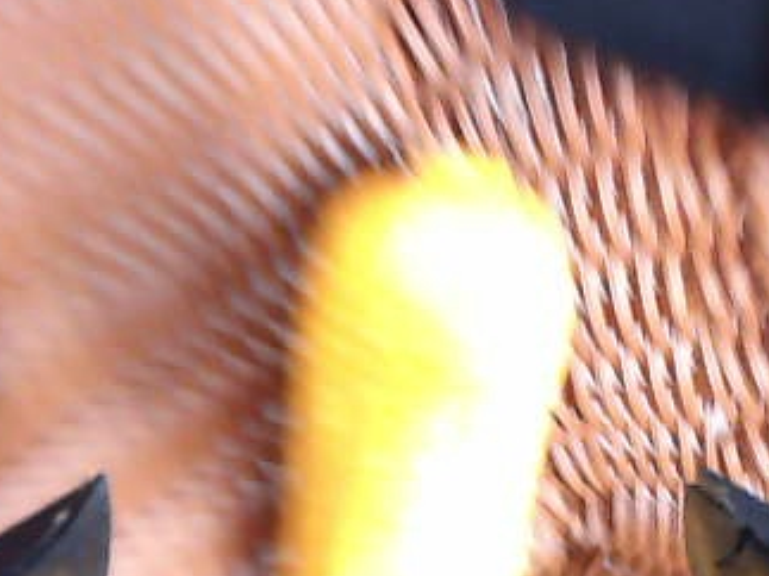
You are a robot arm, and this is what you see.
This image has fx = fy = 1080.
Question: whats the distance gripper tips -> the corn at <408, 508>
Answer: 2.1 in

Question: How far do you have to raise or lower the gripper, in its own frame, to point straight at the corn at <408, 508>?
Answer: 1.1 in down

